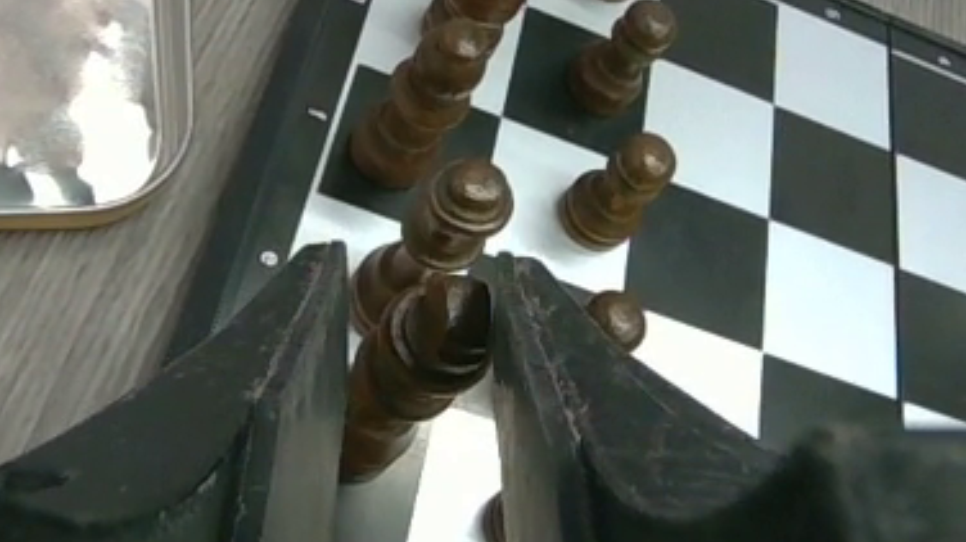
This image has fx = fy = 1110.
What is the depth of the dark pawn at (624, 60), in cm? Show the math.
Real size ~ 2.7 cm
Opposite edges: (582, 103), (671, 14)
Apparent size = sqrt((671 - 582)**2 + (103 - 14)**2) = 126 px
Depth = focal length * real size / apparent size = 1110 * 2.7 / 126 = 23.8 cm
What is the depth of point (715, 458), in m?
0.079
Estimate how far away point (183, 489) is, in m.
0.070
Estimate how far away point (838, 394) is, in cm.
22.3
